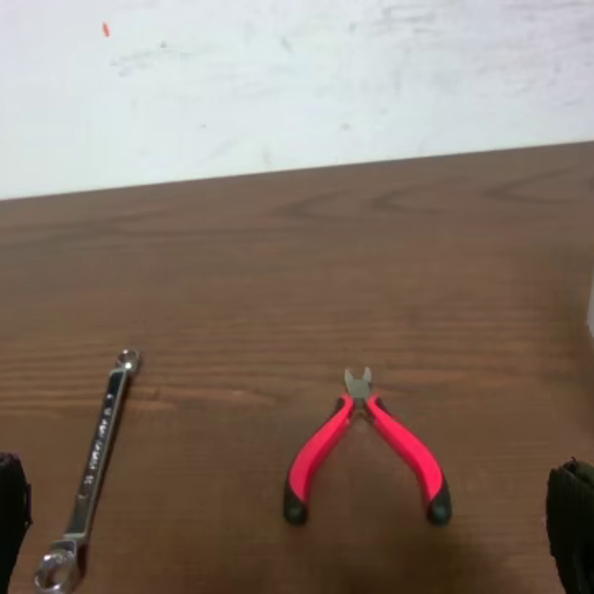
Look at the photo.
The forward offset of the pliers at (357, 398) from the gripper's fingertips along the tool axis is 188 mm.
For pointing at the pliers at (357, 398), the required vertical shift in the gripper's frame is down.
